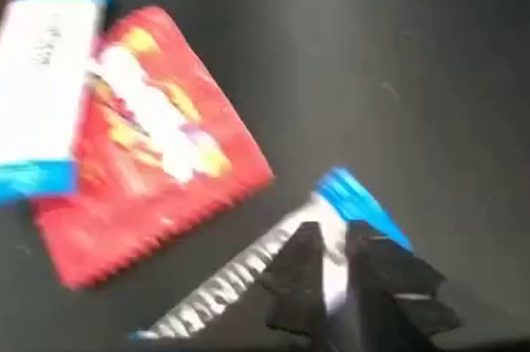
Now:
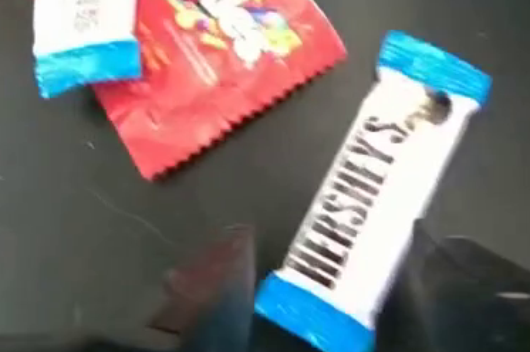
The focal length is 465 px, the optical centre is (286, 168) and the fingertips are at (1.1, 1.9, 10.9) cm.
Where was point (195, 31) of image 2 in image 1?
[132, 149]
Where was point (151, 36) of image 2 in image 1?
[91, 150]
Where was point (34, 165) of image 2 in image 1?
out of view
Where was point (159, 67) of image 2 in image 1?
[96, 180]
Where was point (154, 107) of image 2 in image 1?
[86, 218]
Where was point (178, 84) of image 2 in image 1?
[111, 197]
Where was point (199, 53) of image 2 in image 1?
[134, 169]
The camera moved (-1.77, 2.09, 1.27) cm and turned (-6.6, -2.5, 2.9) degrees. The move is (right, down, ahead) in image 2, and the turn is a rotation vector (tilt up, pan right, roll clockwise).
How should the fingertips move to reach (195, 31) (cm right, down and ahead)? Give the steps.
Match in image 1: (132, 149)
Lens distortion: small
Corrected for the turn = (132, 149) rotated by (6.6, 2.5, -2.9) degrees = (151, 103)
Shift in y = 103 - 31 = 72 px
Pixels from centre = 103 - 168 = -65 px
Depth = (focal length × move down - pixels from centre × move ahead) / shift = (465 × 2.09 - (-65) × 1.27) / 72 = (971.85 - (-82.55)) / 72 = 1054.4 / 72 = 14.6 cm
Right of the camera = (x - centre x) × depth / focal length = (195 - 286) × 14.6 / 465 = -2.9 cm
Down from the camera = (y - centre y) × depth / focal length = (31 - 168) × 14.6 / 465 = -4.3 cm
Offset = (right, down, depth) - fingertips = (-2.9, -4.3, 14.6) - (1.1, 1.9, 10.9) = (-4.0, -6.2, 3.7) cm
If I closed now, would that point be between the fingertips? no
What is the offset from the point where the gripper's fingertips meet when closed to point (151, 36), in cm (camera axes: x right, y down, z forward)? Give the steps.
Match in image 1: (91, 150)
Lens distortion: small
Corrected for the turn = (91, 150) rotated by (6.6, 2.5, -2.9) degrees = (111, 106)
Shift in y = 106 - 36 = 70 px
Pixels from centre = 106 - 168 = -62 px
Depth = (focal length × move down - pixels from centre × move ahead) / shift = (465 × 2.09 - (-62) × 1.27) / 70 = (971.85 - (-78.74)) / 70 = 1050.59 / 70 = 15.0 cm
Right of the camera = (x - centre x) × depth / focal length = (151 - 286) × 15.0 / 465 = -4.4 cm
Down from the camera = (y - centre y) × depth / focal length = (36 - 168) × 15.0 / 465 = -4.3 cm
Offset = (right, down, depth) - fingertips = (-4.4, -4.3, 15.0) - (1.1, 1.9, 10.9) = (-5.5, -6.2, 4.1) cm
If I closed now, would that point be between the fingertips? no
